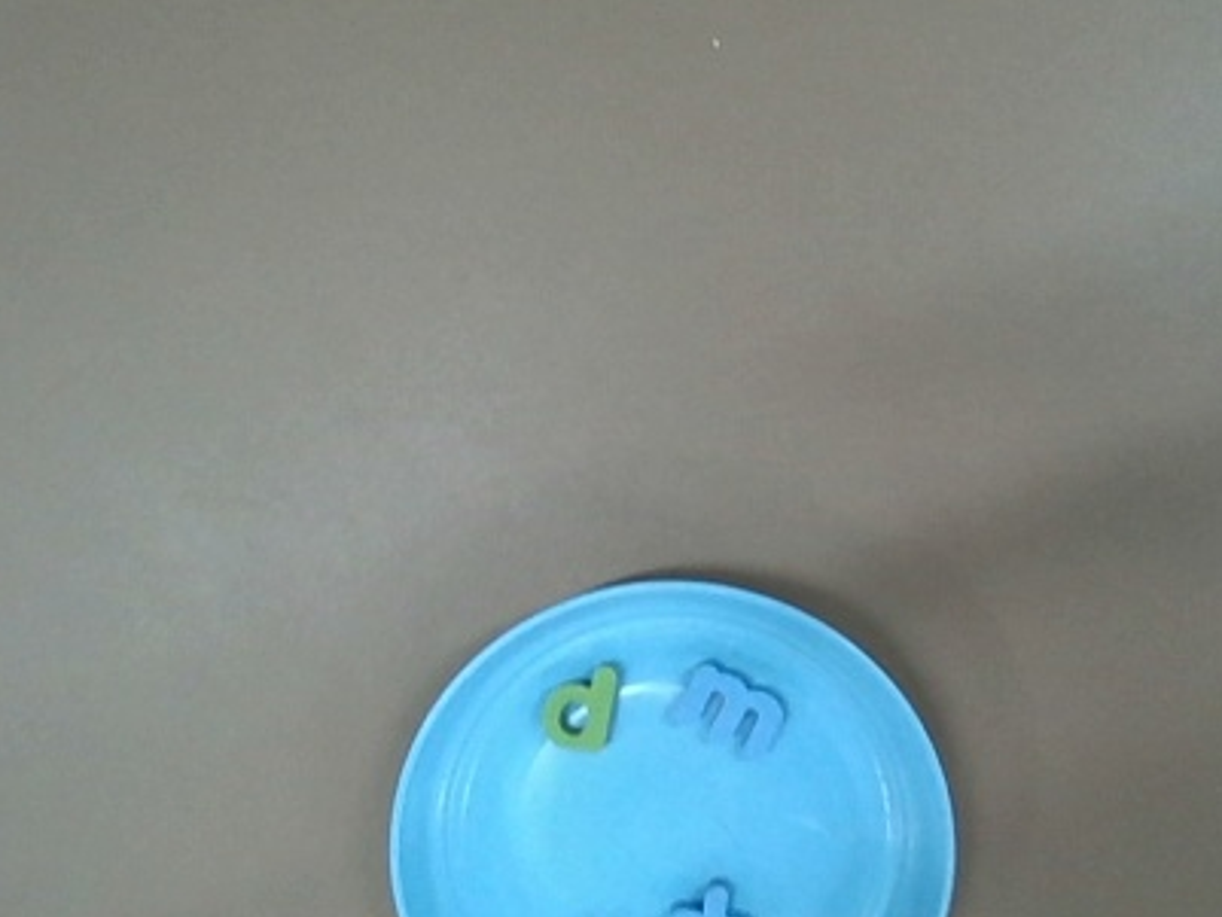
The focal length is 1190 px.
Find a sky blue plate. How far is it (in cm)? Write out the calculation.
Location: (674, 869)
Edge pixels: (391, 851), (952, 851)
Span in pixels = 952 - 391 = 561 px
Real span ≈ 20.0 cm
Depth = focal length * real span / span in pixels = 1190 * 20.0 / 561 = 42.4 cm
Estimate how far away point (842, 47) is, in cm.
40.8
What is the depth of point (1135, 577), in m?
0.44
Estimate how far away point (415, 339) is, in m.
0.42
